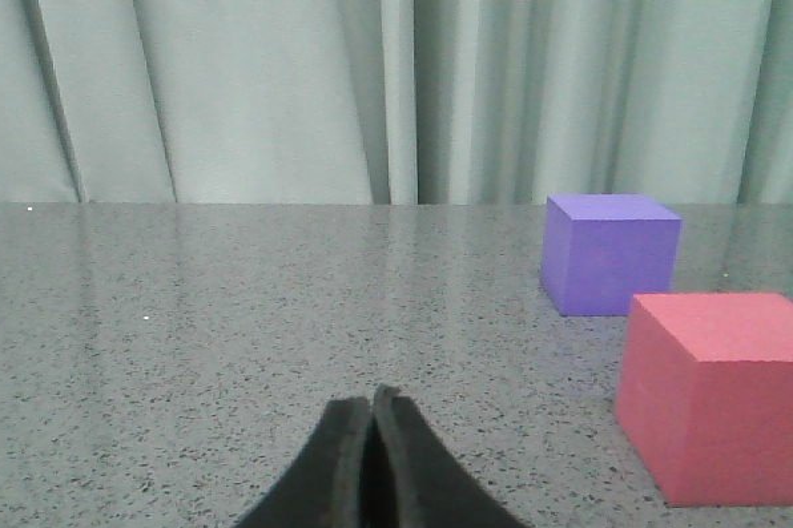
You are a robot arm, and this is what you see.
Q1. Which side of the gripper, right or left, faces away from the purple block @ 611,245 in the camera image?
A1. Left.

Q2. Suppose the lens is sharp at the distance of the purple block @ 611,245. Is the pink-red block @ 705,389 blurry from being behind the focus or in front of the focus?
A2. In front of the focus.

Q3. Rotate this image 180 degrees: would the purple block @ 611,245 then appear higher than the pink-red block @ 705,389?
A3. No.

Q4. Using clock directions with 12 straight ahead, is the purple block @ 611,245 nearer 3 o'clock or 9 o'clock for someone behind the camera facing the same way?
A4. 3 o'clock.

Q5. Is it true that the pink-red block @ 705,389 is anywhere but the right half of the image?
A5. No.

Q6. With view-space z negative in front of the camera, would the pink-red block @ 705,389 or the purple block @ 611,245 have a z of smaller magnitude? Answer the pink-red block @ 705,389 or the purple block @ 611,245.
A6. The pink-red block.

